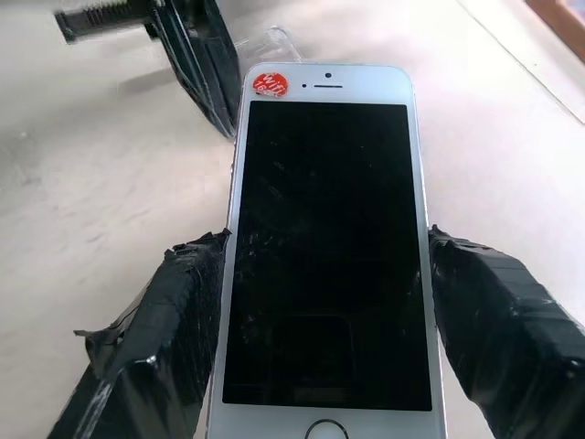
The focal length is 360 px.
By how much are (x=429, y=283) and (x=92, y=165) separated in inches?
6.76

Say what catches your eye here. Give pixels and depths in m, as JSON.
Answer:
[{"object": "red sticker", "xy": [269, 84], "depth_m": 0.126}]

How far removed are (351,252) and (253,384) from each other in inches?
1.63

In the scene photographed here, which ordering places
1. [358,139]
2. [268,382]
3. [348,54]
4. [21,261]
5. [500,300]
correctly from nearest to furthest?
[500,300]
[268,382]
[358,139]
[21,261]
[348,54]

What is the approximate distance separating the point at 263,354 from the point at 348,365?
0.068 feet

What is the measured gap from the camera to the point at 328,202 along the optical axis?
0.105 meters

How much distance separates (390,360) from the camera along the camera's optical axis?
87 mm

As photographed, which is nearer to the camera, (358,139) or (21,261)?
(358,139)

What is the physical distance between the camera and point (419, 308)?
0.091 meters

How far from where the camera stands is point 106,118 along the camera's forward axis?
0.649ft

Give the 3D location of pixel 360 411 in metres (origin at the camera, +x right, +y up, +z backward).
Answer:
(0.017, -0.045, -0.083)

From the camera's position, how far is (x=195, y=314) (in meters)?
0.068

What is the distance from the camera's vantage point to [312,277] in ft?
0.315

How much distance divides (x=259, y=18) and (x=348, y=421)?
0.763 ft

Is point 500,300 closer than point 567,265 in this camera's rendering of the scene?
Yes

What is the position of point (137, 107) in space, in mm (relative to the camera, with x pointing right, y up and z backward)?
(-84, 62, -200)

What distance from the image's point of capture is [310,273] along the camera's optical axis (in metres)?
0.097

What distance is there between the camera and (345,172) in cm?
10.9
